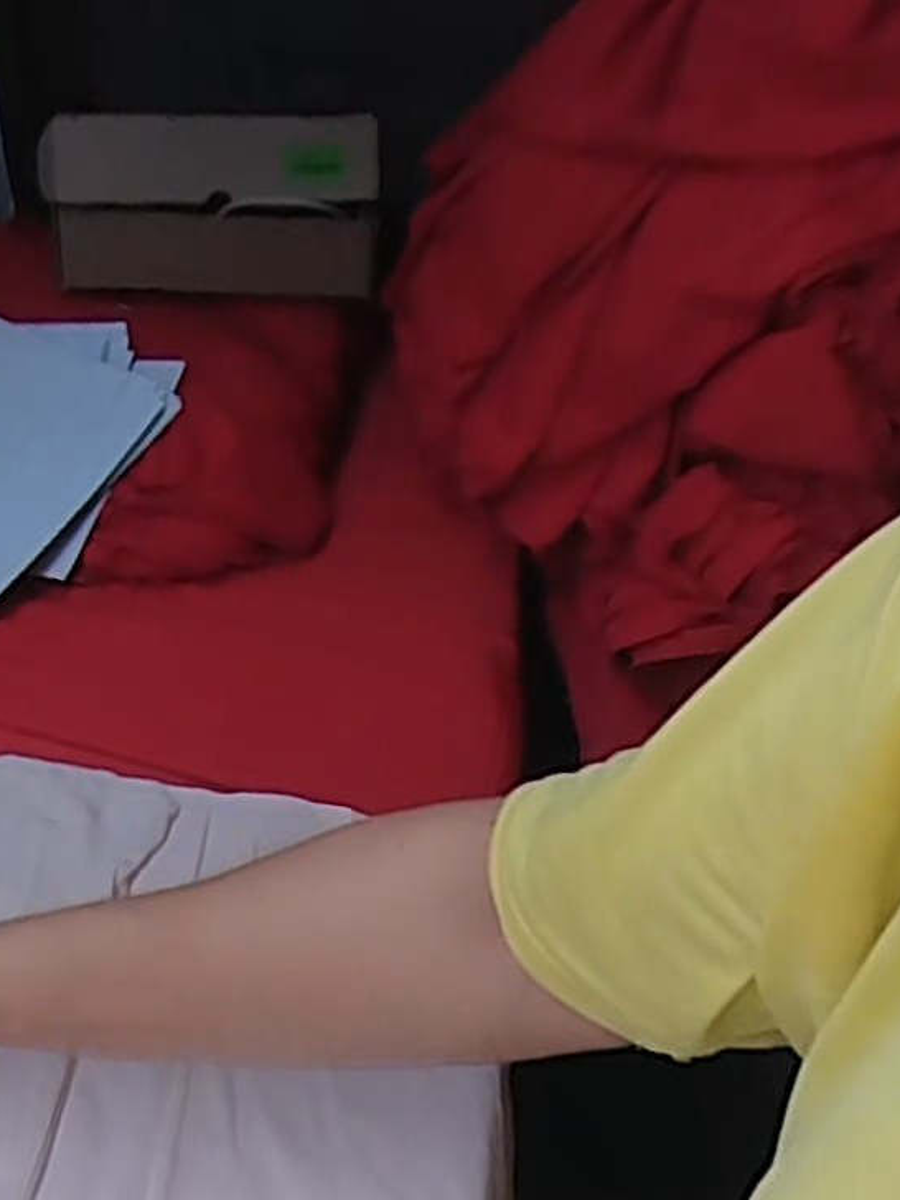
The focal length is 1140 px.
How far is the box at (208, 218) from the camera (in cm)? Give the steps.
Endpoints: (39, 188), (379, 188)
Physical size ≈ 28.8 cm
Apparent size = 379 − 39 = 340 px
Depth = focal length × physical size / apparent size = 1140 × 28.8 / 340 = 96.6 cm
